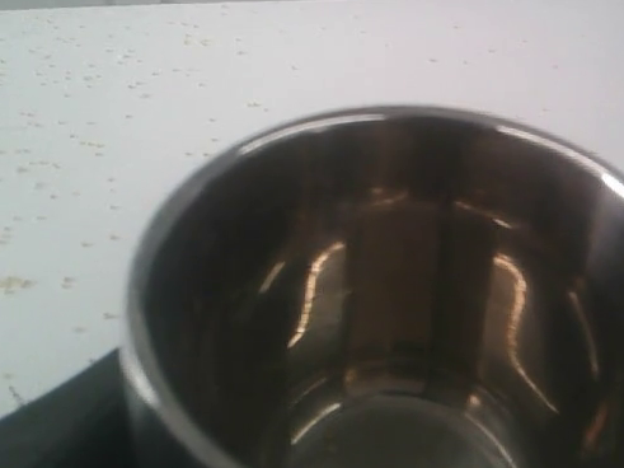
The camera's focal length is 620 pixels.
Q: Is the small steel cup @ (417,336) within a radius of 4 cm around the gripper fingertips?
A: yes
